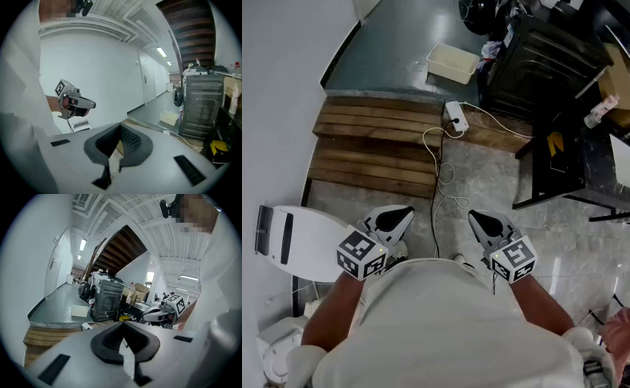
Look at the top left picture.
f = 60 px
**Please report the distance between the lens and the pale rectangular basket at column 168, row 117.**
About 0.85 meters

**How far is the surface at column 96, row 72 from me, looking through this camera?**
About 1.07 meters

**Estimate the distance from the camera to the surface at column 109, row 117.**
About 1.26 meters

**Using depth, how far is the pale rectangular basket at column 168, row 117 from the surface at column 109, row 117?**
About 1.23 meters

**Find the distance between the surface at column 145, row 56 and the camera.**
About 2.06 meters

**Estimate the distance from the camera to the surface at column 140, row 84.**
About 1.86 meters

**Who's closer to the camera, the surface at column 149, row 87 or the surface at column 104, row 86?**
The surface at column 104, row 86

**So how far away from us is the surface at column 142, row 63 in this picture?**
About 1.91 meters

